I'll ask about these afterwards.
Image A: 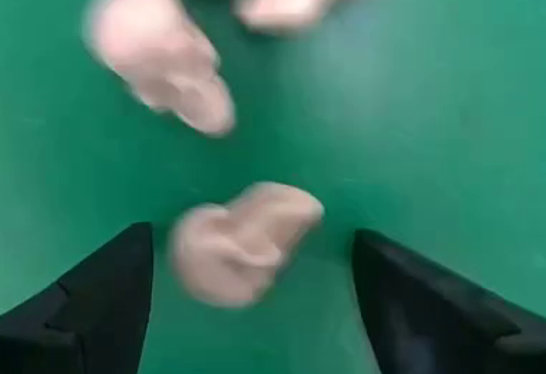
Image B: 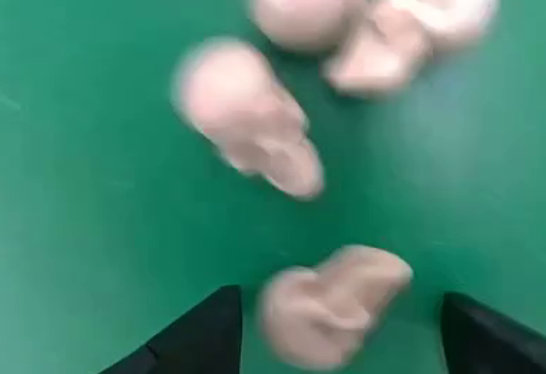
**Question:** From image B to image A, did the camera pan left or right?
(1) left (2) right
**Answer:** 2

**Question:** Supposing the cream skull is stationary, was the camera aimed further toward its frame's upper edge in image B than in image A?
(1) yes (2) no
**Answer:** 1

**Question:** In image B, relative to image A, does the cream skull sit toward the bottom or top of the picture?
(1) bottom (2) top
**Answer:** 1

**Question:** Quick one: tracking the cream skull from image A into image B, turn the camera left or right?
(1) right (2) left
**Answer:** 1

